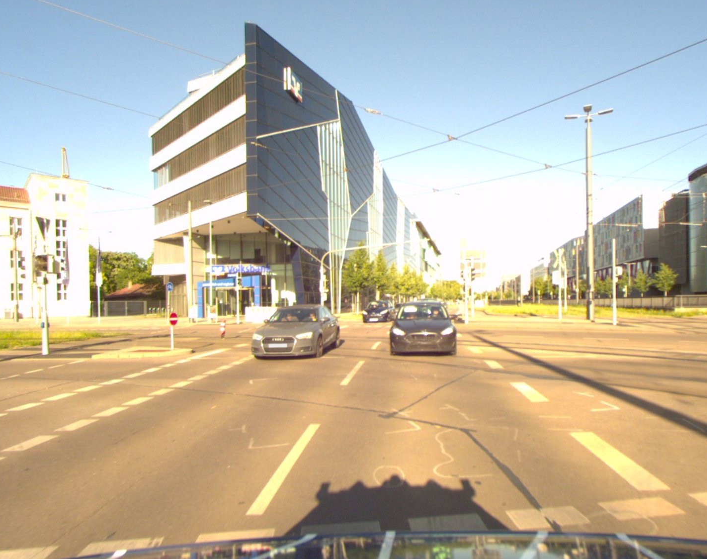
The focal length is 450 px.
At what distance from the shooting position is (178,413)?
7.08 meters

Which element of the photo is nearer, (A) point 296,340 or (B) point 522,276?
(A) point 296,340

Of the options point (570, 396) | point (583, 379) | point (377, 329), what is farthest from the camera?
point (377, 329)

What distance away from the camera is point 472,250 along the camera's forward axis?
1294 inches

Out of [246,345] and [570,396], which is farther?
[246,345]

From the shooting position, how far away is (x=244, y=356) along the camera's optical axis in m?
13.7

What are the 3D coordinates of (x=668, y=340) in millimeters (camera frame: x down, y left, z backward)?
(2156, -11162, -14847)

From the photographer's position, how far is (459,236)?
3309cm

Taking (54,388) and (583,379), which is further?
(54,388)

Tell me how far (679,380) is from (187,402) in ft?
29.5

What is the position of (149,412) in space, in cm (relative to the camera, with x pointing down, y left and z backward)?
(209, 313, -722)

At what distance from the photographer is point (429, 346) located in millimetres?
11955

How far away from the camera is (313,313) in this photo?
43.7 ft

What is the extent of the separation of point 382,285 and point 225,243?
17782 mm

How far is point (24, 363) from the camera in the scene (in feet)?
46.4

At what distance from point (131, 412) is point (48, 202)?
54.6 metres

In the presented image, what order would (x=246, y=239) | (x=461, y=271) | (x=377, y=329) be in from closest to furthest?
1. (x=377, y=329)
2. (x=461, y=271)
3. (x=246, y=239)

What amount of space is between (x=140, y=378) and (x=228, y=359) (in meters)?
2.85

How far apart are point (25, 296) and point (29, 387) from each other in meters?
50.1

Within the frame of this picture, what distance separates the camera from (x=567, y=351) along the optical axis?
12.8 metres

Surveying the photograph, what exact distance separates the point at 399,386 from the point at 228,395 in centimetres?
314

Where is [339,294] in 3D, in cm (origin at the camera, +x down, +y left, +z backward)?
(182, 134, -5154)

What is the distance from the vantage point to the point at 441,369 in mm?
10113
